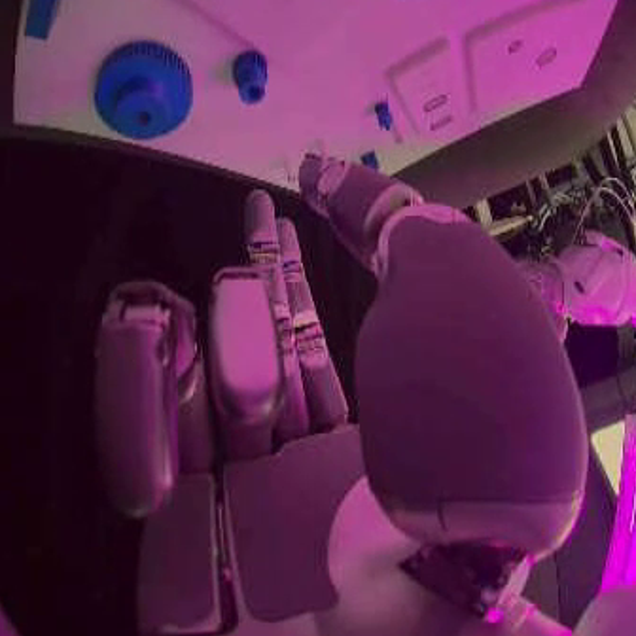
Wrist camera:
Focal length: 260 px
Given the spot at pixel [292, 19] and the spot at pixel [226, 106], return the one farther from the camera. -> the spot at pixel [226, 106]
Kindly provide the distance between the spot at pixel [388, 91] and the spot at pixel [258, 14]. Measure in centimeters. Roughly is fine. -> 12 centimetres
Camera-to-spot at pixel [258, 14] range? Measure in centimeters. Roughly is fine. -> 9 centimetres
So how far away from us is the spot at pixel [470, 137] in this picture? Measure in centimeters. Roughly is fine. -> 25 centimetres
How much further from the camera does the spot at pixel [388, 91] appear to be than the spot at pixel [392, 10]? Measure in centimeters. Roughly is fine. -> 7 centimetres
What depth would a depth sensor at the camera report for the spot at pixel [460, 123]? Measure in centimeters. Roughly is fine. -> 22 centimetres
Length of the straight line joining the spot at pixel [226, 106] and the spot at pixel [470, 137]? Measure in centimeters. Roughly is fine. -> 29 centimetres
